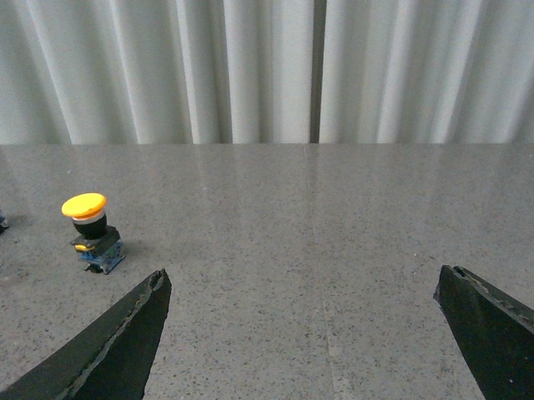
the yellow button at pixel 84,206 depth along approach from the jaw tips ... 0.193 m
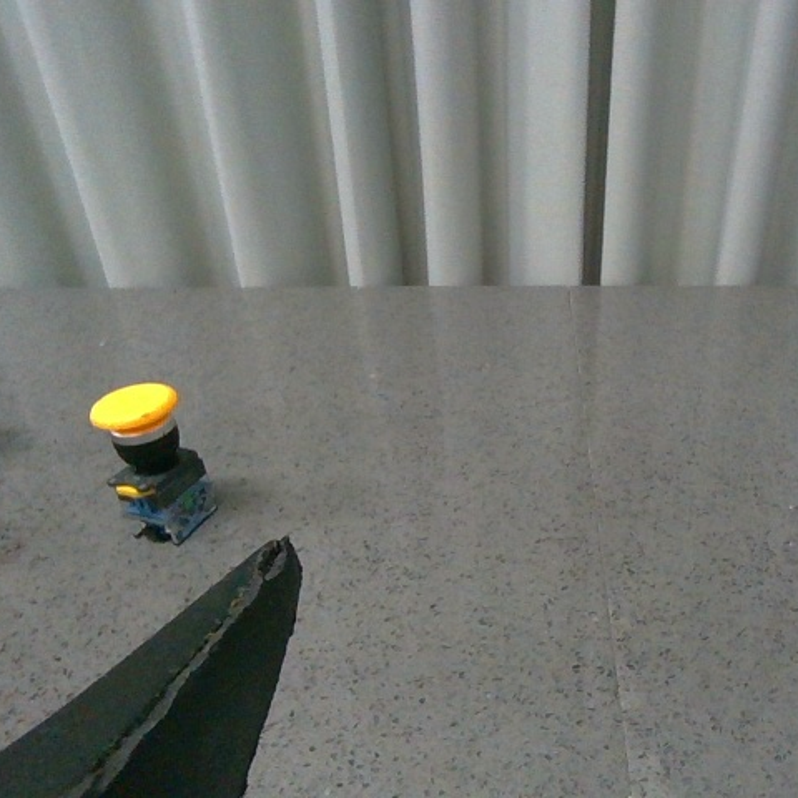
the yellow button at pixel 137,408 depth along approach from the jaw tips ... 0.195 m
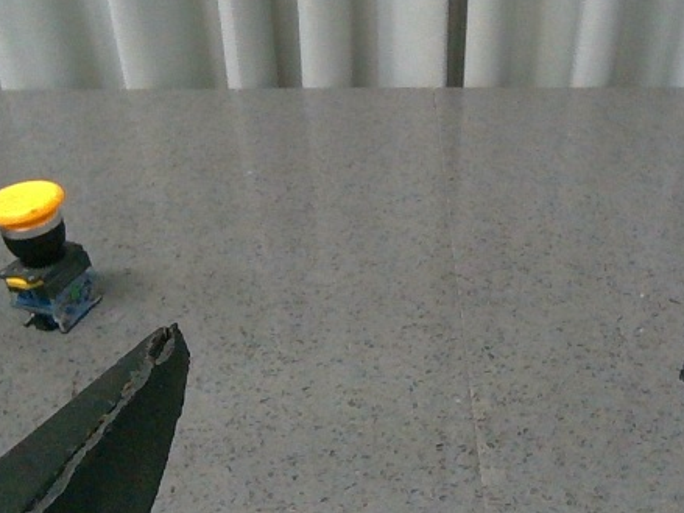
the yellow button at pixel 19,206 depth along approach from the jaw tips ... 0.191 m
